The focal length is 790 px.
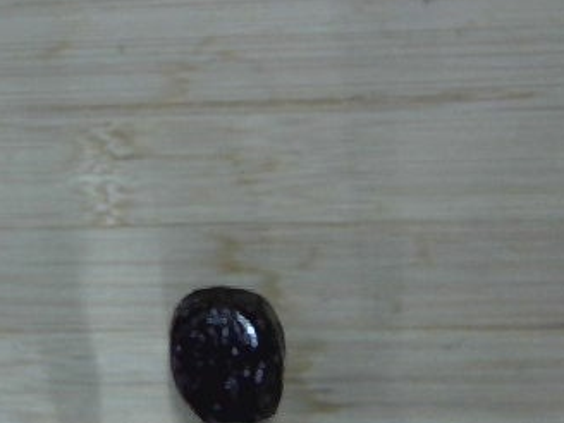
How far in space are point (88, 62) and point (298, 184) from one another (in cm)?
5.1

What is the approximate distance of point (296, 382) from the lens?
18.0 cm

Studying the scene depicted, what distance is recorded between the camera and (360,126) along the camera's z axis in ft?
0.552

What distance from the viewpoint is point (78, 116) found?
16.5 cm

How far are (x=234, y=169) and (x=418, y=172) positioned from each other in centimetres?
3.9

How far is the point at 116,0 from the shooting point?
16.0 cm

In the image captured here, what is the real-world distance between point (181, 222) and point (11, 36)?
0.177 ft

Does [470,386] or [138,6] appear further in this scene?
[470,386]

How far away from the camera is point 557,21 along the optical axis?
0.542 feet

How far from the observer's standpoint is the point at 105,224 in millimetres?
170

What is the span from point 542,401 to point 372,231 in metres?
0.052

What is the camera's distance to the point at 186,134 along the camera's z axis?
167 mm

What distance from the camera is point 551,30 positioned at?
16.6cm

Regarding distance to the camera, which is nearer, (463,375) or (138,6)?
(138,6)

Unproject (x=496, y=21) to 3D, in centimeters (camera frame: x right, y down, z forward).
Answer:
(4.3, -3.9, 16.5)

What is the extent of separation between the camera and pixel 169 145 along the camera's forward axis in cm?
16.7

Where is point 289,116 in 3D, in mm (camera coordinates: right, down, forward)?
(2, -20, 167)

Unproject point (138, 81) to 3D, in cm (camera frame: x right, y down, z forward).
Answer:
(-3.0, -2.7, 16.4)

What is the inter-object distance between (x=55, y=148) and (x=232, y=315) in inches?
2.02

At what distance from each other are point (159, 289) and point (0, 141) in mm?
47
